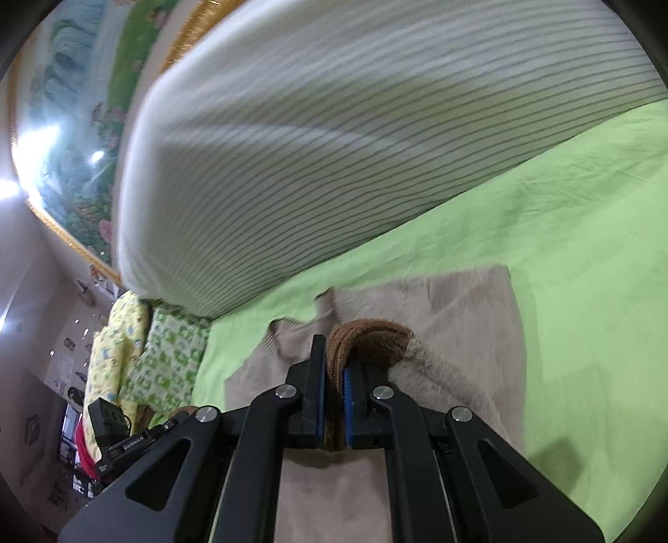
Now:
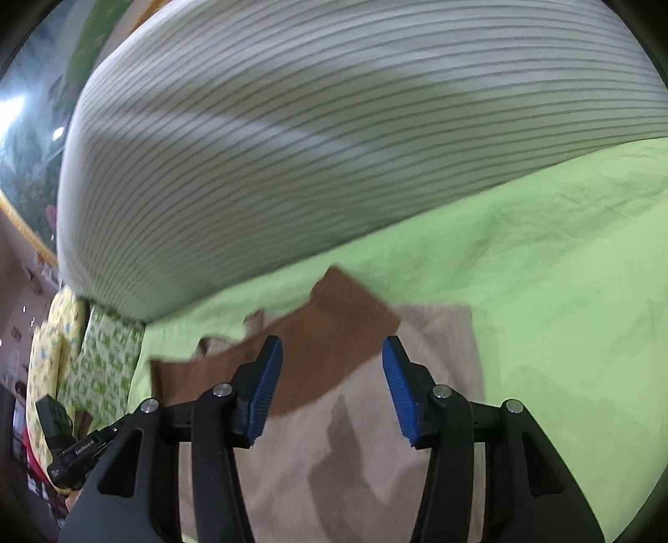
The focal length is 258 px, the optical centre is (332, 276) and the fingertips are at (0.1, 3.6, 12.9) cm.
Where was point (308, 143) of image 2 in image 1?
[362, 142]
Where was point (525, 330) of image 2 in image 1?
[555, 283]
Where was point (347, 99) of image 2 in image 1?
[389, 104]
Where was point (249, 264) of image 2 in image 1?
[317, 250]
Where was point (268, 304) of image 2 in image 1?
[337, 283]
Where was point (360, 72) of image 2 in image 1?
[397, 81]
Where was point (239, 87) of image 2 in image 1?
[299, 100]
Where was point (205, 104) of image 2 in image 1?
[270, 116]
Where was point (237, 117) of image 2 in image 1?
[300, 126]
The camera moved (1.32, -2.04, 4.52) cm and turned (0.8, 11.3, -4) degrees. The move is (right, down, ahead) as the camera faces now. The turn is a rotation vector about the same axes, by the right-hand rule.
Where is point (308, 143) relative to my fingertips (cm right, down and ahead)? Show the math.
Match in image 1: (362, 142)
Lens distortion: too large to triangulate
Estimated depth ≈ 19.4 cm
Right of the camera ≈ -2.0 cm
Down from the camera ≈ -11.1 cm
Offset = (right, down, depth) - fingertips = (-2.0, -11.1, 19.4) - (0.1, 3.6, 12.9) = (-2.1, -14.7, 6.5) cm
If I closed now, would that point be between the fingertips? no
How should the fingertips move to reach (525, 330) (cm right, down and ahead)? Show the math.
Match in image 1: (555, 283)
Lens distortion: too large to triangulate
Estimated depth ≈ 14.7 cm
Right of the camera ≈ 14.2 cm
Down from the camera ≈ 3.9 cm
Offset = (right, down, depth) - fingertips = (14.2, 3.9, 14.7) - (0.1, 3.6, 12.9) = (14.1, 0.3, 1.8) cm
If I closed now, would that point be between the fingertips? no
